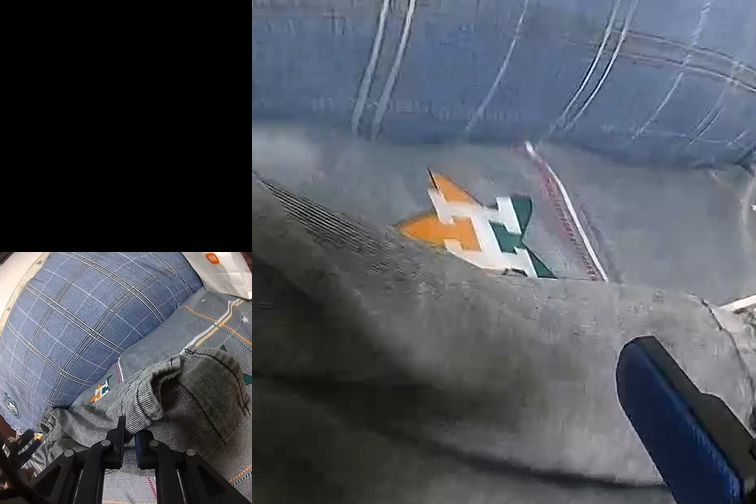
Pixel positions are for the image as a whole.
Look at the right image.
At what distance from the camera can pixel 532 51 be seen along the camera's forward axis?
314mm

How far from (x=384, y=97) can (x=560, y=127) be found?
15.0 cm

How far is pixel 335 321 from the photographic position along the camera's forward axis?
186 mm

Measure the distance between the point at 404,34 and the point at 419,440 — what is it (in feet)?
0.702

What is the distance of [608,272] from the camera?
0.336 metres

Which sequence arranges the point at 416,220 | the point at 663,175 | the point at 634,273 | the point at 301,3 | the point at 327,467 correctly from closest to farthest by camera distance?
the point at 327,467 < the point at 301,3 < the point at 416,220 < the point at 634,273 < the point at 663,175

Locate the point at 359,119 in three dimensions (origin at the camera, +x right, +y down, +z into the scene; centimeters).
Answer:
(-8.7, -8.1, 29.0)

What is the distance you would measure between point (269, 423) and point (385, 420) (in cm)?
4.5

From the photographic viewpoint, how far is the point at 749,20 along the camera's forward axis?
15.14 inches

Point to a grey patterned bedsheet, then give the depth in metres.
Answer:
(634,208), 0.388 metres

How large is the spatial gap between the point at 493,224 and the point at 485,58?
0.342 ft

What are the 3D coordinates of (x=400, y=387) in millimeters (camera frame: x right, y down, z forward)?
(-39, 54, 190)

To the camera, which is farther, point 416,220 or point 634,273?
point 634,273

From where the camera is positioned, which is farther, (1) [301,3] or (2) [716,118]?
(2) [716,118]

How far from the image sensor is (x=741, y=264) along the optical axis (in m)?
0.431

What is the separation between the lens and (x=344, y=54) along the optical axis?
0.255m

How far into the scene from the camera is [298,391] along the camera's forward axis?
0.177 meters

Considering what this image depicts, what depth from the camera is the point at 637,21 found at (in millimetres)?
331
